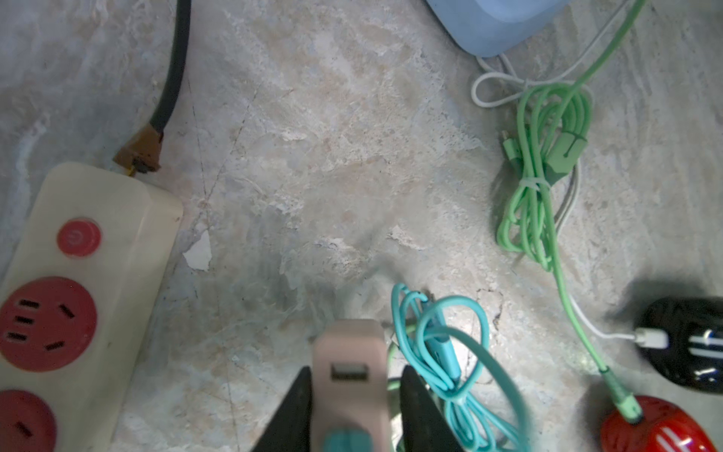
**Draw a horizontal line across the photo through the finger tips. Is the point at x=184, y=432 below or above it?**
Below

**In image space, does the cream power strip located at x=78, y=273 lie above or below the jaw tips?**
Above

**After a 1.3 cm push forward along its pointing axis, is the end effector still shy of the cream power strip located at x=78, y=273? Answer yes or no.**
Yes

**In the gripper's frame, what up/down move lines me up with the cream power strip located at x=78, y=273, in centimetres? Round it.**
2 cm up

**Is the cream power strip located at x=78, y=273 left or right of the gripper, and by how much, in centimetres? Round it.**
12 cm left

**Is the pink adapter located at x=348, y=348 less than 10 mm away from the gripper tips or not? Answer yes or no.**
No

